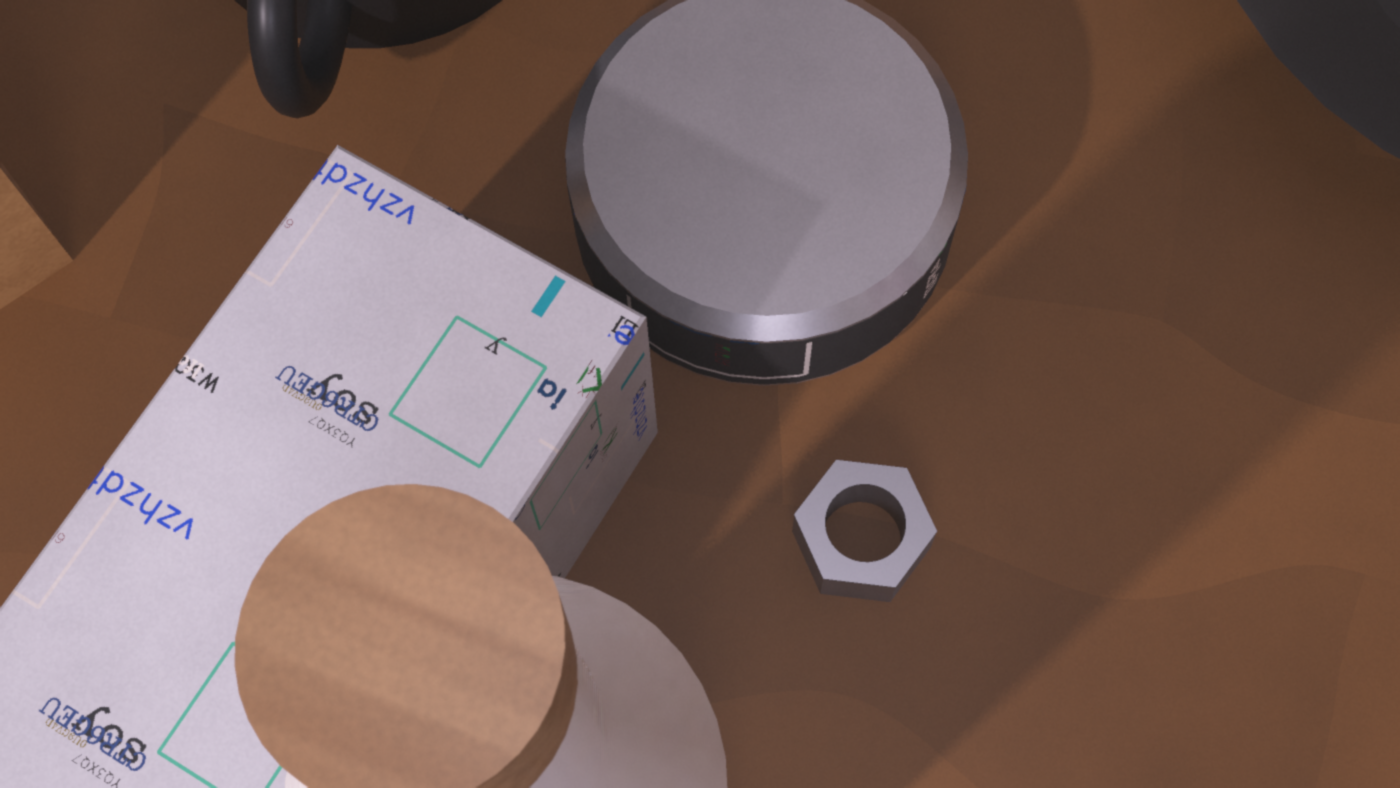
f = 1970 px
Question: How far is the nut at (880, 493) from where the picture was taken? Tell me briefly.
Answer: Estimated at 16.3 inches.

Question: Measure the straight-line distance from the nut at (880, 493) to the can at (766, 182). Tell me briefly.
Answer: roughly 2.7 inches

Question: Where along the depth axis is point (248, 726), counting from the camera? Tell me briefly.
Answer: Its depth is about 13.3 inches.

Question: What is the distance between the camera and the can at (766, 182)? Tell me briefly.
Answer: About 16.1 inches from the camera.

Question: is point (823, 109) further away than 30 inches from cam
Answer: no

